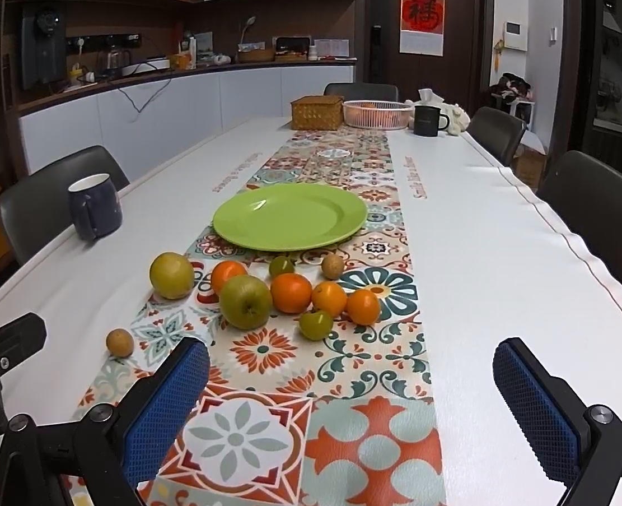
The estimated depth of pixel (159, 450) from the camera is 75 millimeters.
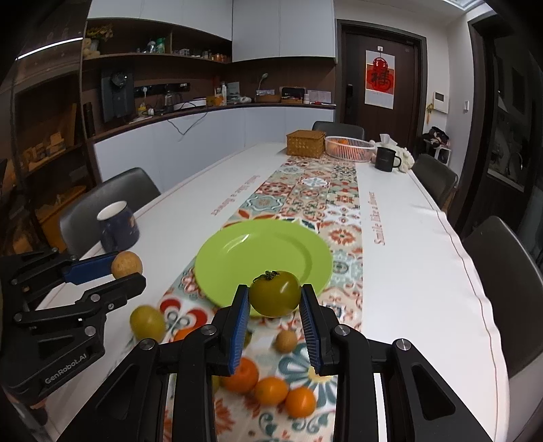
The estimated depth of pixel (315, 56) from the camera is 1329 millimeters.
